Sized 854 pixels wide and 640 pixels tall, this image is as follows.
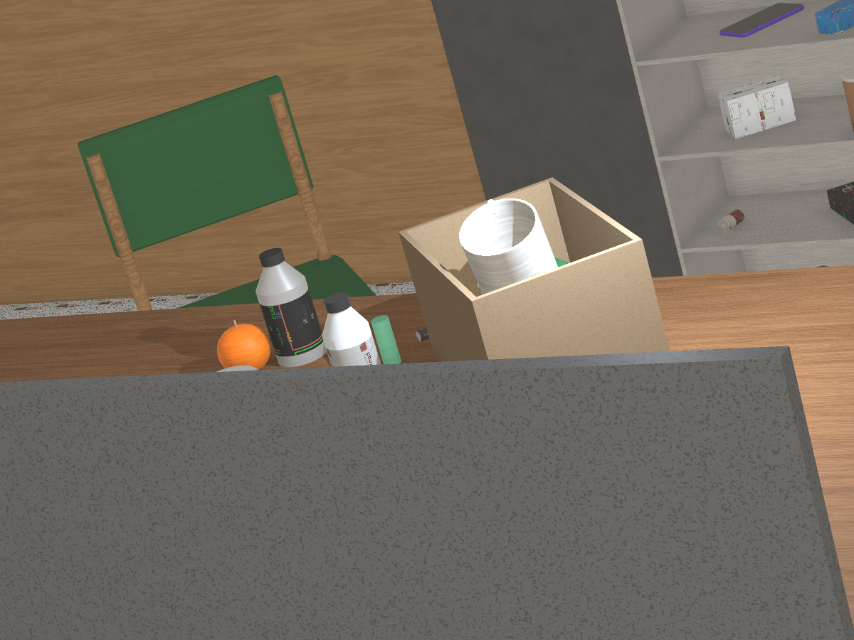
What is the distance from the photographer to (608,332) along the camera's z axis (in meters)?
2.44

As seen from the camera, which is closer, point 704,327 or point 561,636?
point 561,636

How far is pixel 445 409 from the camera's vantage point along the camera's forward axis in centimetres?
178.9

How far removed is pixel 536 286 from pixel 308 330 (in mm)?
492

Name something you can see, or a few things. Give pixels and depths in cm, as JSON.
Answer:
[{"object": "bottle", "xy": [288, 311], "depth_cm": 279.8}, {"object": "mug", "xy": [505, 244], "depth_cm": 254.2}]

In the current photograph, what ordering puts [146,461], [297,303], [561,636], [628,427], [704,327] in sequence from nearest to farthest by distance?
[628,427]
[561,636]
[146,461]
[704,327]
[297,303]

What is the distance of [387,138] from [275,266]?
8.954 ft

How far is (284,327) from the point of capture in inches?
110.46

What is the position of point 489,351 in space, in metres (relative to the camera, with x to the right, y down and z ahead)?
(0.067, 0.034, 2.411)

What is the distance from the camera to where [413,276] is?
2.67m

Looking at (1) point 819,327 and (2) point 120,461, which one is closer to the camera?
(2) point 120,461

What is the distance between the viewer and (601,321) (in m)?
2.44

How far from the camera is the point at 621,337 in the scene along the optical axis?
2449 mm

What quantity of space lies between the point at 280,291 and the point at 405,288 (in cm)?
284.6

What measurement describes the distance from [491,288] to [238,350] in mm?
455

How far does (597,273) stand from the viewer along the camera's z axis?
241.9cm

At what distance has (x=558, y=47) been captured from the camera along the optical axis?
4.92 m

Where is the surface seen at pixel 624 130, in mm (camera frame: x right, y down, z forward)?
(436, -419, 4939)
